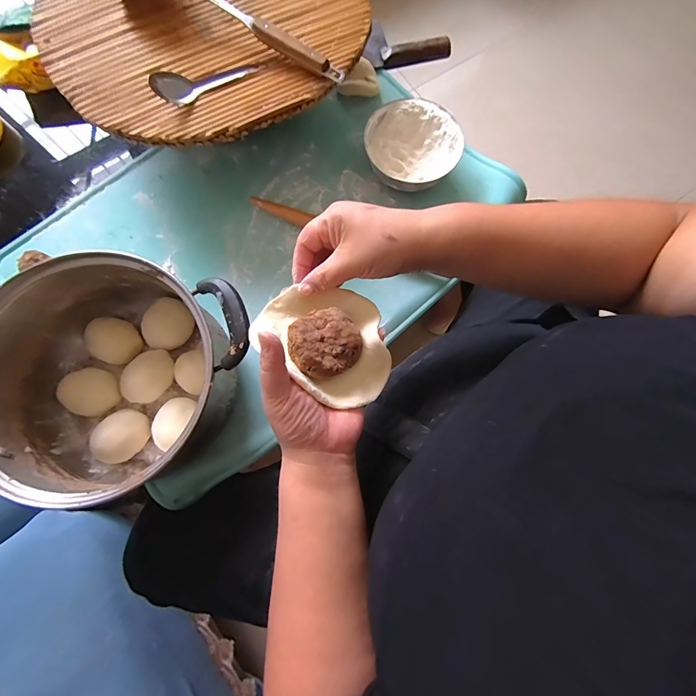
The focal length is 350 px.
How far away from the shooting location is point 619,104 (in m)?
1.478

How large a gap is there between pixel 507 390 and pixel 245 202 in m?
0.498

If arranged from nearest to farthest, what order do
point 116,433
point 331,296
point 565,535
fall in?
point 565,535 < point 331,296 < point 116,433

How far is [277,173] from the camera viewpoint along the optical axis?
56.7 cm

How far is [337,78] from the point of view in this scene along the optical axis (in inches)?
17.41

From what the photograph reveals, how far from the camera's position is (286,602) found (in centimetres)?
24.8

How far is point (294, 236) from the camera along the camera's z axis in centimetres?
54.1

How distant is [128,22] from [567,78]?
1.678m

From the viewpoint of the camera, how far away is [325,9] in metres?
0.476

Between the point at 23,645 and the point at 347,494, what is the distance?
55.2 centimetres

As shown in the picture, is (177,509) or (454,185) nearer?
(177,509)

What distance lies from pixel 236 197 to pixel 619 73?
1771mm

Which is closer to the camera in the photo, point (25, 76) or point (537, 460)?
point (537, 460)

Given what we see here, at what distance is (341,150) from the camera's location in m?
0.583

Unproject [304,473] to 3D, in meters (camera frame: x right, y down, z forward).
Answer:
(-0.032, 0.093, 0.258)

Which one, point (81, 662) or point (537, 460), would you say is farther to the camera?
point (81, 662)

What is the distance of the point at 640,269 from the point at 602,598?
24.8 cm

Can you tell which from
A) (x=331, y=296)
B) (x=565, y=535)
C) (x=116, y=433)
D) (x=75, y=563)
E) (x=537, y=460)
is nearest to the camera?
(x=565, y=535)

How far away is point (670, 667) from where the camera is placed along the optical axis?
0.119 metres

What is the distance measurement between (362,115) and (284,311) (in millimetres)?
482

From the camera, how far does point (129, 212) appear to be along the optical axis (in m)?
0.548

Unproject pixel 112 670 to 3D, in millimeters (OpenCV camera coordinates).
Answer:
(-326, 447, 484)

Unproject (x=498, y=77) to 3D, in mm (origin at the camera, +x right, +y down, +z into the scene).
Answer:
(626, -1128, 1456)
